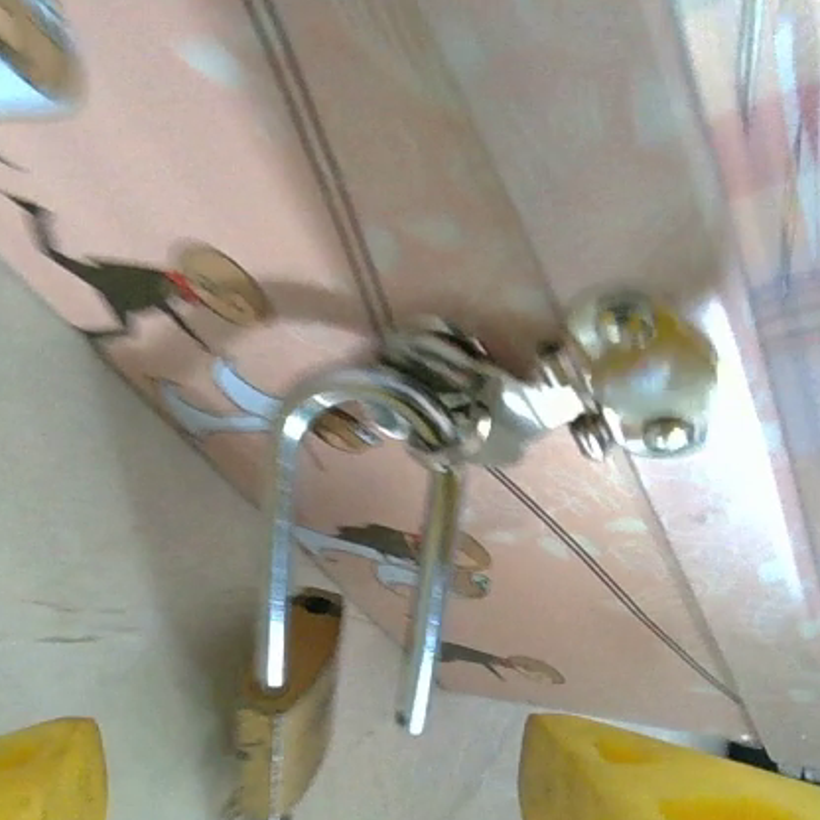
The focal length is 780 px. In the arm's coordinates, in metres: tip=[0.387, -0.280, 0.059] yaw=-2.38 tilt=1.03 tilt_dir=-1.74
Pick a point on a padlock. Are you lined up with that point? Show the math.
Padlock: pixel (286, 710)
Where the gripper would land if lowered vertically: (107, 716)
Error right in the image ≈ 0.015 m
Error up in the image ≈ 0.001 m
Image right, in the arm's axes = (cos(yaw), sin(yaw)) = (cos(-2.38), sin(-2.38)) = (-0.724, -0.690)
Image up, in the arm's axes = (-sin(yaw), cos(yaw)) = (0.690, -0.724)
Move = error right × image right + error up × image up = 0.015 × (-0.724, -0.690) + 0.001 × (0.690, -0.724) = (-0.010, -0.011) m
Goal = tip + move = (0.387, -0.280) + (-0.010, -0.011) = (0.377, -0.291) m
Distance to move = √((-0.010)² + (-0.011)²) = 0.015 m
Lined up (within 0.02 m)? 0.015 < 0.02, so yes
